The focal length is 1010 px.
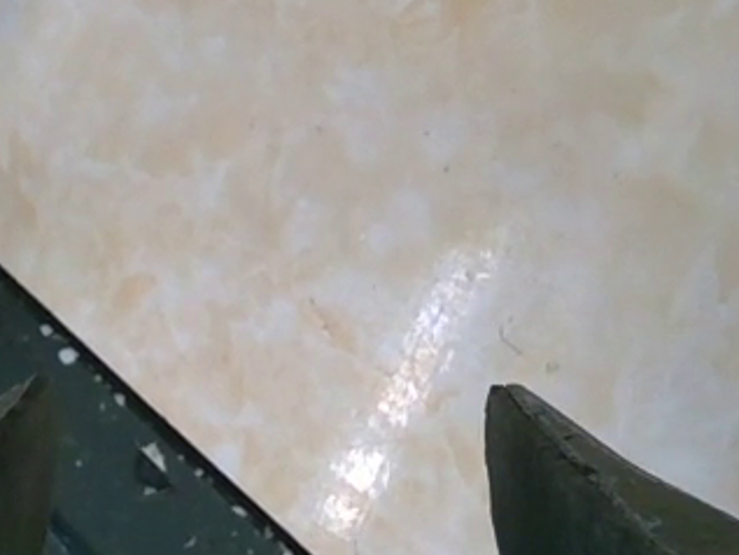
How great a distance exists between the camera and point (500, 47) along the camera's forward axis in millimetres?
306

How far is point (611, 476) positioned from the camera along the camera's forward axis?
0.11 meters

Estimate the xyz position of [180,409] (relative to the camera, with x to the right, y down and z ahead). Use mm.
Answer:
(-69, 48, 362)

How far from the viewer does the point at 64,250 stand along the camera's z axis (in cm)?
40.9

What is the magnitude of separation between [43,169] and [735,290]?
0.944 ft

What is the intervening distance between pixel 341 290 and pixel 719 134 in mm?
124

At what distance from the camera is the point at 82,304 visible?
0.40 metres

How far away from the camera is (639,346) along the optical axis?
10.70 inches

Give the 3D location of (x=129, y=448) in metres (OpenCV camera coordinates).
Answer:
(-0.090, 0.064, 0.372)

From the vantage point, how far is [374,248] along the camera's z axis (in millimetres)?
323

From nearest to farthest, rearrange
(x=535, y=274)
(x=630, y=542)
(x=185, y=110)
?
(x=630, y=542) → (x=535, y=274) → (x=185, y=110)

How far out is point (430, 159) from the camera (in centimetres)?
31.4

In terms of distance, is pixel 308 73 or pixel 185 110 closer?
pixel 308 73

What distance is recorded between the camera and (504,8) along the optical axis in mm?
306

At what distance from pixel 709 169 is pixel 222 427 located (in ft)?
0.59

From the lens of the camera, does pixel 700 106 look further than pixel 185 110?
No

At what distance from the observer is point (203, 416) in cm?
35.6

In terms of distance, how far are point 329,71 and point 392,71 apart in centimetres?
2.5

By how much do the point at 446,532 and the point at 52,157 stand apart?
235mm

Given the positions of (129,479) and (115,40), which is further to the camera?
(115,40)

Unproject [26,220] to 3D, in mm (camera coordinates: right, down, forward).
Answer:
(-148, -25, 425)

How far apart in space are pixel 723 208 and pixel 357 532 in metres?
0.14

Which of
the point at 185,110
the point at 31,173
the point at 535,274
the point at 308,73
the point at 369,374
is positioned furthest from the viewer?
the point at 31,173
